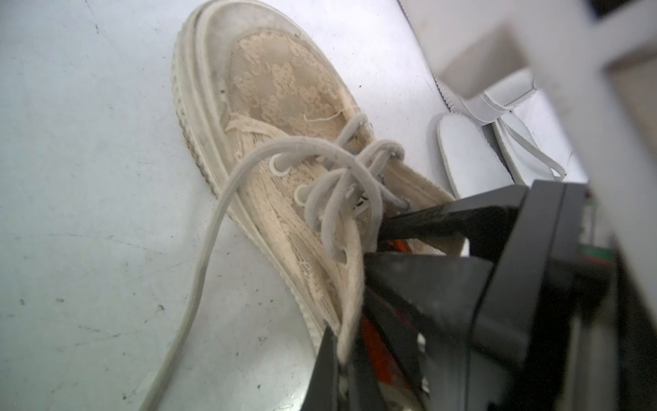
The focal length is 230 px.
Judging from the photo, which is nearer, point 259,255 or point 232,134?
point 232,134

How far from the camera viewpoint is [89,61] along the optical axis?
11.4 centimetres

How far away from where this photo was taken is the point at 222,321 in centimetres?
11.3

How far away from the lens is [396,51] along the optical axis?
238 millimetres

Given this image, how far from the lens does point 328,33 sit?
197 millimetres

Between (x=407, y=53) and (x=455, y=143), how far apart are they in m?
0.104

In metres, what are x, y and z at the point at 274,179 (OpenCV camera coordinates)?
(-0.027, -0.010, 0.100)

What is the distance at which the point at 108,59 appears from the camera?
4.66 inches

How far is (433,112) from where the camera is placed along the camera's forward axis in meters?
0.242

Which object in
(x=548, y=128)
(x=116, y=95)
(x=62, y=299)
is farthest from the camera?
(x=548, y=128)

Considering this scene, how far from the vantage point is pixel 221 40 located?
0.342 ft

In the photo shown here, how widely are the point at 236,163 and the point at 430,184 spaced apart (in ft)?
0.293

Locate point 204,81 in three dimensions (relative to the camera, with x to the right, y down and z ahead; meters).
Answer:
(-0.056, -0.049, 0.098)

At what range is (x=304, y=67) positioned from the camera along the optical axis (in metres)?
0.129

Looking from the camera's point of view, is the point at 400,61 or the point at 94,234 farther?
the point at 400,61

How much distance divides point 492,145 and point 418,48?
138 millimetres

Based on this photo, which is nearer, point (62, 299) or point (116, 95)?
point (62, 299)

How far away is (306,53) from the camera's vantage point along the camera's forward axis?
0.130m

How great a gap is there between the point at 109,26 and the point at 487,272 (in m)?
0.202

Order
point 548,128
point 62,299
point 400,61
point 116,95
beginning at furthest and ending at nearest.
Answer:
point 548,128 > point 400,61 > point 116,95 > point 62,299

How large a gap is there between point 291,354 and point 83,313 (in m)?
0.090

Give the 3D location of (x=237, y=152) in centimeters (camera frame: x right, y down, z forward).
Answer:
(-4.3, -2.2, 10.2)

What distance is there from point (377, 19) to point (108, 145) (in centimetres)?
24.9
